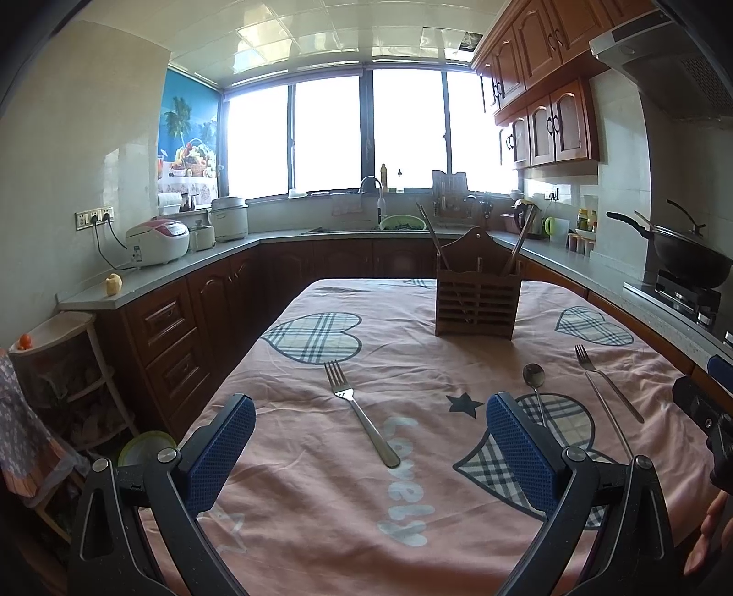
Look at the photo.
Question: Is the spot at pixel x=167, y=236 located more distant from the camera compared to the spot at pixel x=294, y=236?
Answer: no

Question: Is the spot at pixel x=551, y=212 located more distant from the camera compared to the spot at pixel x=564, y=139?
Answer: yes

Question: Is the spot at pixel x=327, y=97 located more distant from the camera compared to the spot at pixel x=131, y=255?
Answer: yes

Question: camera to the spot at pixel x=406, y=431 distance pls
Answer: ~27.6 cm

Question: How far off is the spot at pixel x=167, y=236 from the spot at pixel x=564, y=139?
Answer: ~194.7 cm

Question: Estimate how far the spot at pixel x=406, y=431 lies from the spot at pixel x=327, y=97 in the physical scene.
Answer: ~255.8 cm

